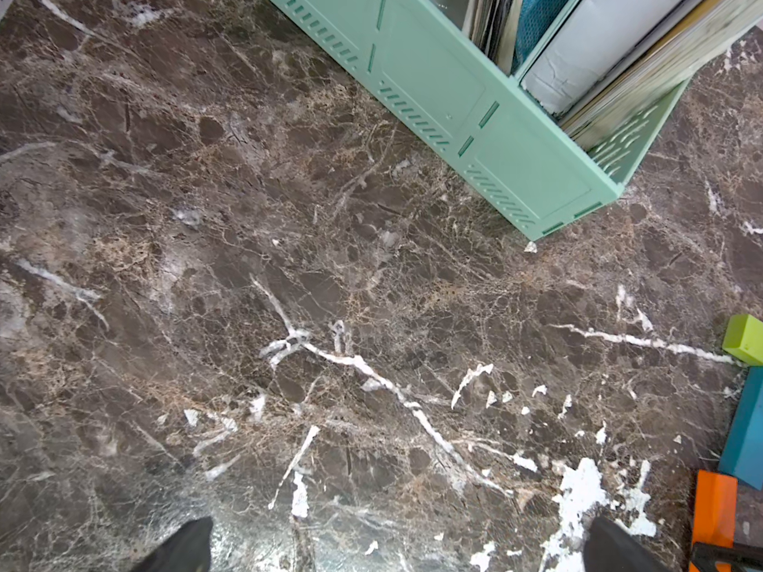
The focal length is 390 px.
How far forward, along the gripper's axis, is the orange block seen at (x=715, y=495) from the tips of the jaws?
a) 26 centimeters b) 15 centimeters
b
To grab the teal body block seen at (x=757, y=423), do I steer left or right?
a) right b) left
a
How far must the end effector travel sideways and vertically to aim directly at the mint-green lattice file rack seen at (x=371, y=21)?
a) 2 centimeters left, 13 centimeters down b) 2 centimeters left, 13 centimeters up
b
The distance from the gripper fingertips to the lime-green block seen at (x=757, y=344) is what?
a) 55 centimeters b) 37 centimeters
b
Estimate the left/right move needed to align the gripper with the orange block seen at (x=715, y=495).
a) 25 centimeters right b) 25 centimeters left
a
